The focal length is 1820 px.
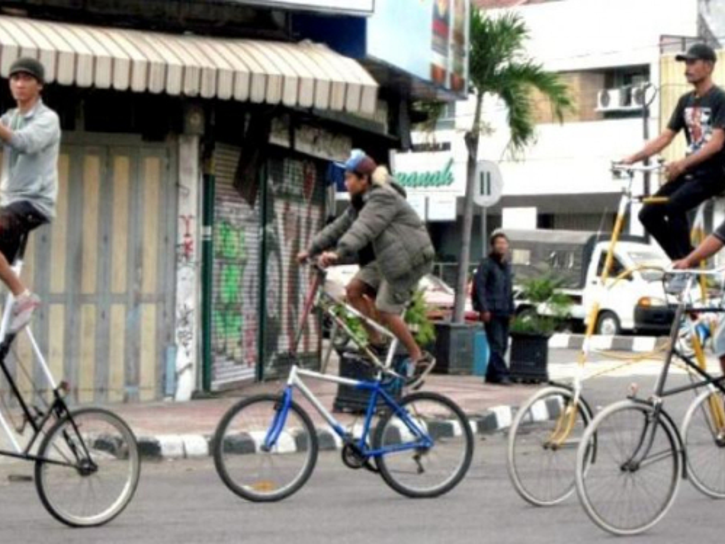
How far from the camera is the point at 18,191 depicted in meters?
9.15

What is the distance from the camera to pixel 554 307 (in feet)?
64.5

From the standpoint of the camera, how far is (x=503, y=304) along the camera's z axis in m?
20.3

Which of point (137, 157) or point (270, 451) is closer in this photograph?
point (270, 451)

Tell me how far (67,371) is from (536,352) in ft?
19.7

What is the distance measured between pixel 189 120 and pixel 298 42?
1242mm

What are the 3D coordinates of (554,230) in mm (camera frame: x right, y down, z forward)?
(4288, -926, 40579)

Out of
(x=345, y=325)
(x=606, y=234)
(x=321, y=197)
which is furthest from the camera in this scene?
(x=606, y=234)

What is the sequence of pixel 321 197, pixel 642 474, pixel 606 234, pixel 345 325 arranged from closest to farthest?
pixel 642 474 < pixel 345 325 < pixel 321 197 < pixel 606 234

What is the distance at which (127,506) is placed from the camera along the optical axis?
9.59 m

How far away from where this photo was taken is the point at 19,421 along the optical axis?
883 centimetres

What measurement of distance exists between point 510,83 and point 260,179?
704 centimetres

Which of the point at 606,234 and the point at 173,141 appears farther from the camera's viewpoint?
the point at 606,234

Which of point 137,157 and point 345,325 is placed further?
point 137,157

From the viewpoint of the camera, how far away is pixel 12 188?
30.1 ft

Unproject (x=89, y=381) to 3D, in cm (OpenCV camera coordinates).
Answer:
(-239, 96, 1594)

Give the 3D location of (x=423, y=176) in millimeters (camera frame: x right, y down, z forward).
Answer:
(1518, -2367, 45197)

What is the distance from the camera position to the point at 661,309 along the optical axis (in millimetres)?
33178

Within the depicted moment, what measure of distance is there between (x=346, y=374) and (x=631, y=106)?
3103cm

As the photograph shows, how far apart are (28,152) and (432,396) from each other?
2.94 m

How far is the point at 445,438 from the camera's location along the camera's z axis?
10.6 metres

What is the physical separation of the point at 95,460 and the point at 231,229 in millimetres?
8633

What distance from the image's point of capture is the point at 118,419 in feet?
29.6
